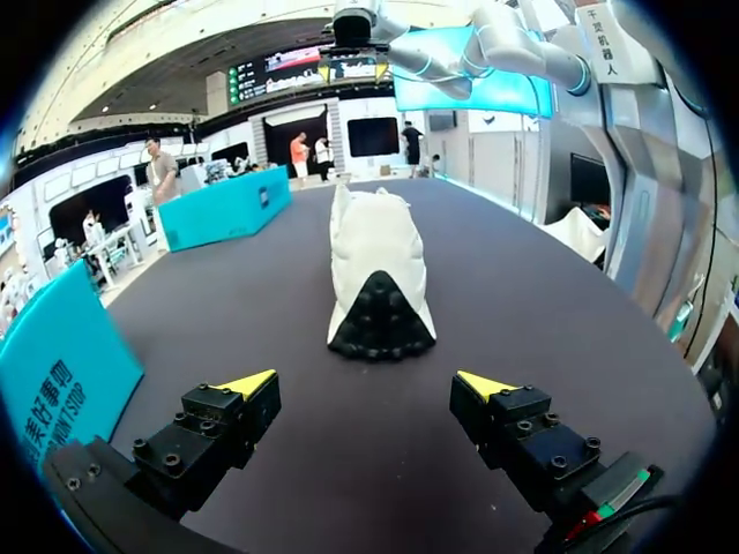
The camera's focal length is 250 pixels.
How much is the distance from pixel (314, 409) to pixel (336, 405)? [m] About 0.016m
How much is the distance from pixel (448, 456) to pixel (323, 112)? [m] About 6.402m
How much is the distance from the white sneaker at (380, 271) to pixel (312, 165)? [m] About 6.196m
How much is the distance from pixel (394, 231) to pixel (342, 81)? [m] About 6.263m
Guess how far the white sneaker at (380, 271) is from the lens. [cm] About 15.2cm
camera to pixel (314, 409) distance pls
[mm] About 154mm
